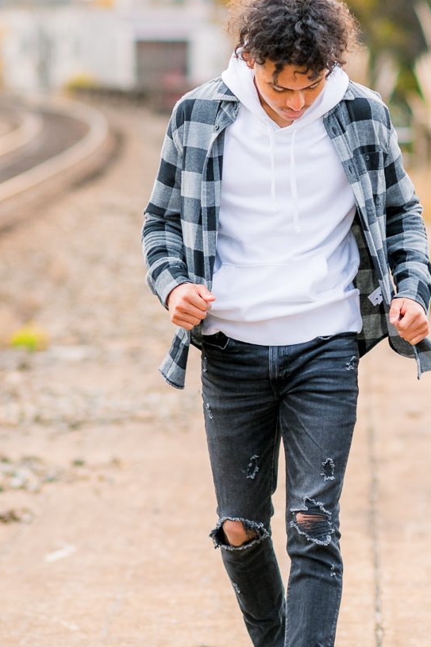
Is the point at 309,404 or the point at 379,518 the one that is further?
the point at 379,518

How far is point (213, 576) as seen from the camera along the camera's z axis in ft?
15.2

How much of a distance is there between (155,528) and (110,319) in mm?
4843

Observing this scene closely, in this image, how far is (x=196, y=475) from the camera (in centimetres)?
581

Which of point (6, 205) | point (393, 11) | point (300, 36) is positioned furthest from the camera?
point (393, 11)

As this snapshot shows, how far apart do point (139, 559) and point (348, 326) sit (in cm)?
198

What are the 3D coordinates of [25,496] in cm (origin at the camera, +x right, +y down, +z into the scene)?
(-79, 71, 569)

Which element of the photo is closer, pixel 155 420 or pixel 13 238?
pixel 155 420

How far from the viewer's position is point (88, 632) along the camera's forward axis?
420cm

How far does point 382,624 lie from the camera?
408 cm

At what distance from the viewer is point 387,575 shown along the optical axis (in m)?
4.51

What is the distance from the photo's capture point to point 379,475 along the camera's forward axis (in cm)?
565

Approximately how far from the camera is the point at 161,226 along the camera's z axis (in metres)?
3.26

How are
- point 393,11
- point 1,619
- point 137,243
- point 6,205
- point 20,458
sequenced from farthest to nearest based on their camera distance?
1. point 393,11
2. point 6,205
3. point 137,243
4. point 20,458
5. point 1,619

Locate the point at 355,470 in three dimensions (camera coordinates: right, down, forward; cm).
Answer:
(60, 63, 573)

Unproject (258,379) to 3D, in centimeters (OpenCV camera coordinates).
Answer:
(10, 13, 313)

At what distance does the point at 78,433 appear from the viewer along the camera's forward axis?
6.70 metres

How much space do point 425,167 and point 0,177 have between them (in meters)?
7.75

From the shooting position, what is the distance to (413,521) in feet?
16.6

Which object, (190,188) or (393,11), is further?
(393,11)

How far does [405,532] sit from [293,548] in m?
1.90

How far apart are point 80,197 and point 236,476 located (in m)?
15.8

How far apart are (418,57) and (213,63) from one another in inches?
2065
